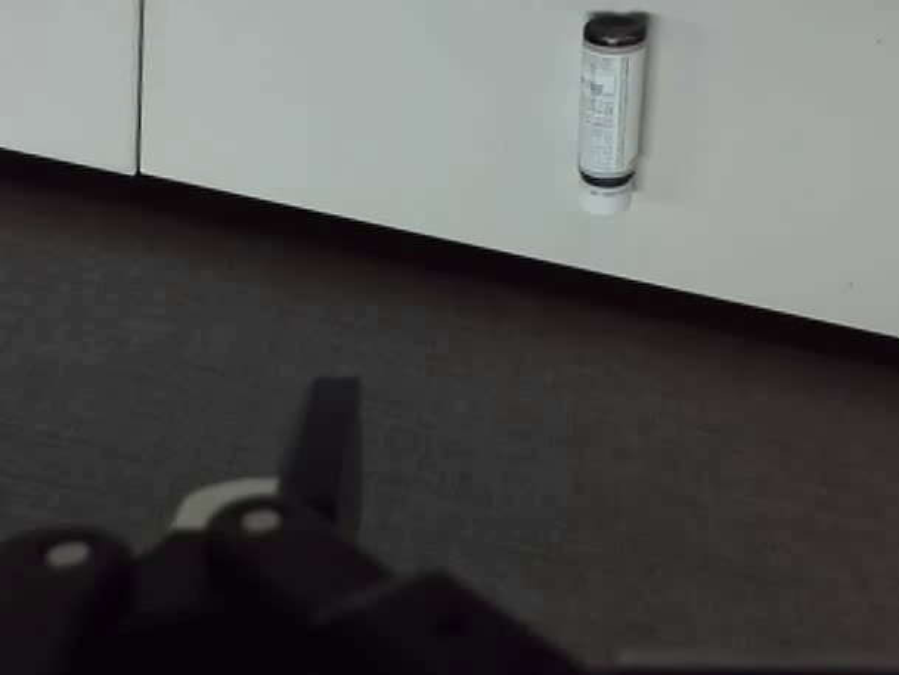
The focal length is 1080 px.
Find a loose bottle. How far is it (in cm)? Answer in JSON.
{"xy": [611, 107], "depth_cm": 41.5}
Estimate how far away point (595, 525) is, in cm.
42.5
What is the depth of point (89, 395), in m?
0.418
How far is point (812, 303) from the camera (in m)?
0.489
